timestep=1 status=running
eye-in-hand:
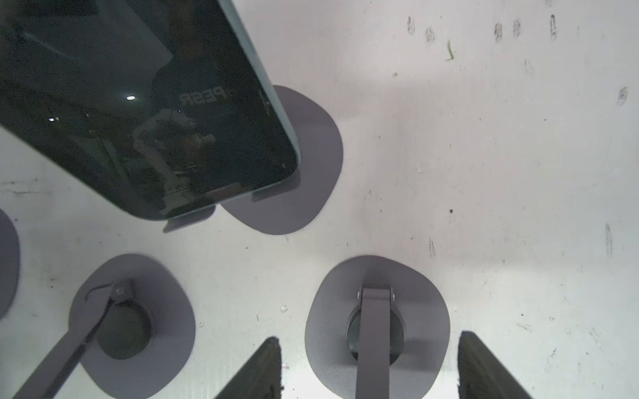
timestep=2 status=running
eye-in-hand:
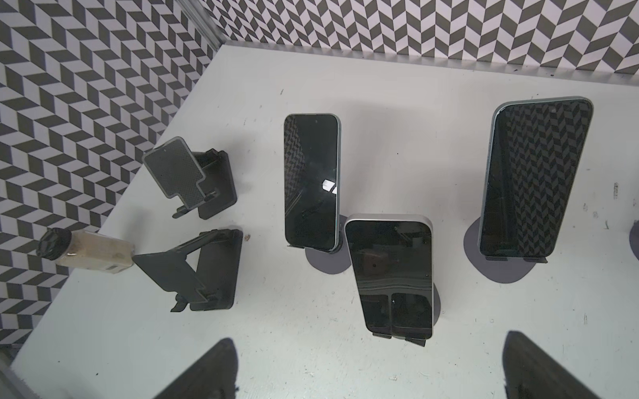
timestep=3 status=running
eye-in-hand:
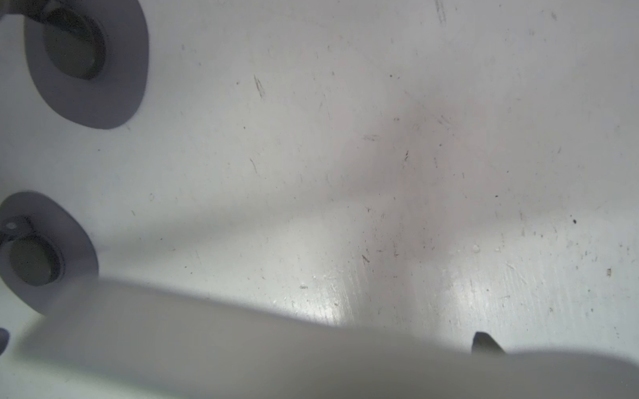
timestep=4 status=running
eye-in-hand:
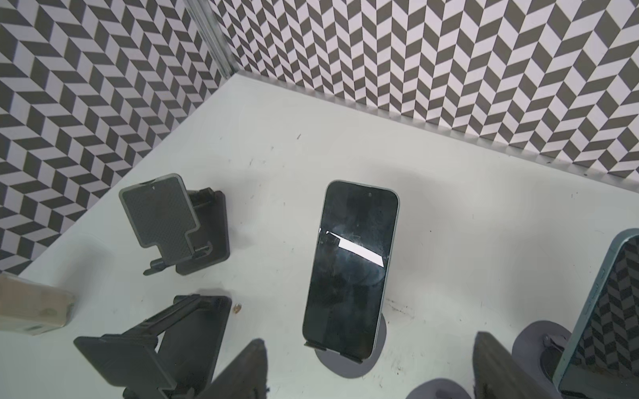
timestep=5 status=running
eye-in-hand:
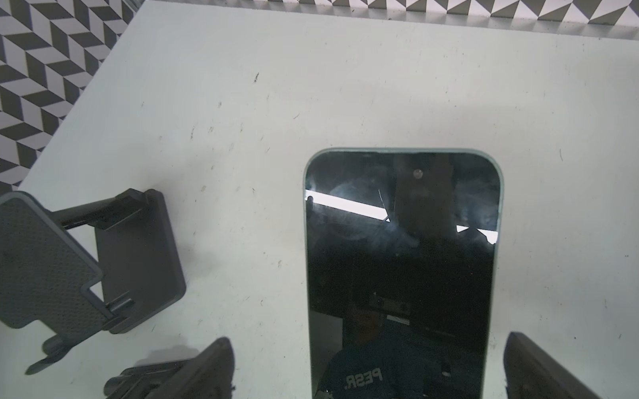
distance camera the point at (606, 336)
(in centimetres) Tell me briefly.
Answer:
The camera depth at the point at (606, 336) is 15.5 centimeters.
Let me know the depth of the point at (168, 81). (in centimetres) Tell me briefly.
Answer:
The camera depth at the point at (168, 81) is 37.8 centimeters.
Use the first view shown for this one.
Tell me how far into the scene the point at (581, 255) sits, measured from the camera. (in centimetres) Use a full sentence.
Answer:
From the lens, the point at (581, 255) is about 13.0 centimeters away.
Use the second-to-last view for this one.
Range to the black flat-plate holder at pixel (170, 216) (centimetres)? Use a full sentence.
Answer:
The depth of the black flat-plate holder at pixel (170, 216) is 34.5 centimeters.
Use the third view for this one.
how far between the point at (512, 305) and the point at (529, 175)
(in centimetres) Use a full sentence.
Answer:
Measured point to point, the point at (512, 305) and the point at (529, 175) are 6.5 centimeters apart.
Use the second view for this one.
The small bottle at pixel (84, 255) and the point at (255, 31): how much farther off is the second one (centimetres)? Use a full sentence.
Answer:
The difference in camera distance, the point at (255, 31) minus the small bottle at pixel (84, 255), is 17.0 centimeters.
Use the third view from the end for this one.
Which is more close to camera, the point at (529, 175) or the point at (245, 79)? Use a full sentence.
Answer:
Weighing the point at (529, 175) against the point at (245, 79) for camera distance, the nearer is the point at (529, 175).
